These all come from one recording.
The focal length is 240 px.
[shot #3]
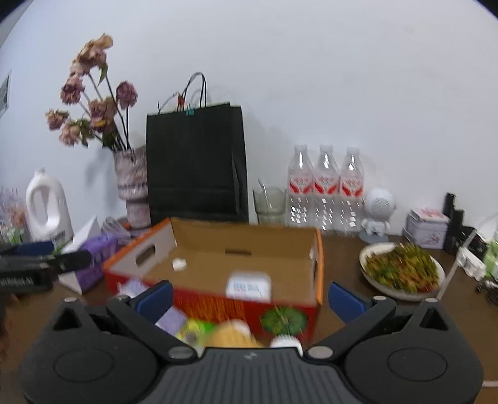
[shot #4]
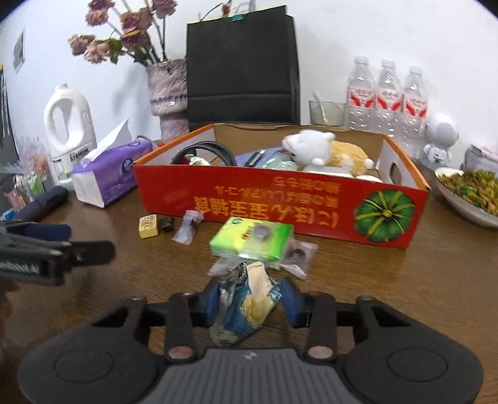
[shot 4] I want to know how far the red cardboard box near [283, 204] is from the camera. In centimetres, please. It's roughly 22.9 centimetres from the lens.
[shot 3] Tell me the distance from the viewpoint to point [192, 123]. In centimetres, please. I'd say 54.9 centimetres.
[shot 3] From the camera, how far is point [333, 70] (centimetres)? Depth: 50.9 centimetres.
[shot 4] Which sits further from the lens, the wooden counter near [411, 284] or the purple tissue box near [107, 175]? The purple tissue box is the more distant one.
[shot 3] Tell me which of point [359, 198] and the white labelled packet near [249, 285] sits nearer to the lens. The white labelled packet near [249, 285], by the look of it.
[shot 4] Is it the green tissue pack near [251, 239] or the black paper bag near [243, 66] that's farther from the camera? The farther one is the black paper bag.
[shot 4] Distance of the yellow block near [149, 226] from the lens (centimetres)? It's roughly 25.8 centimetres from the lens.
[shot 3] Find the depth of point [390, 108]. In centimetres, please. I'd estimate 49.4 centimetres.
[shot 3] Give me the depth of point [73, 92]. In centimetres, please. Approximately 44.6 centimetres.
